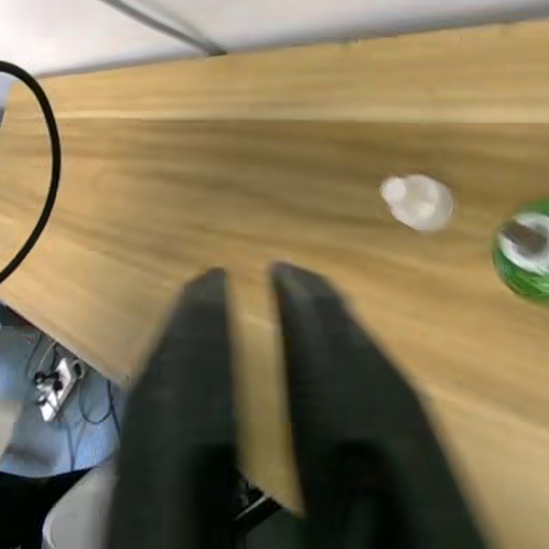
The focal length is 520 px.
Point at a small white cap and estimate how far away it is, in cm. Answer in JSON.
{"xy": [421, 202], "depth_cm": 27.4}
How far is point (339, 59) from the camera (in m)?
0.353
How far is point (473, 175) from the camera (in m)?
0.272
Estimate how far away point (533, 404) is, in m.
0.233
